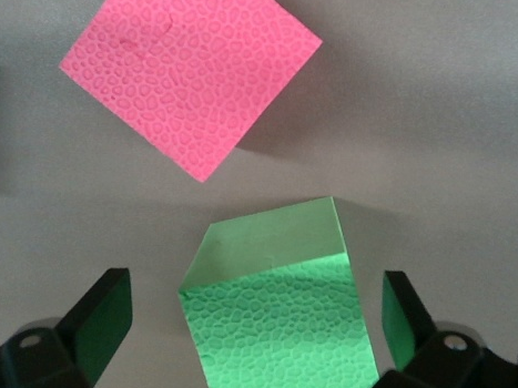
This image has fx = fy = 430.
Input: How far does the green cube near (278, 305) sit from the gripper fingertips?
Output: About 0.9 inches
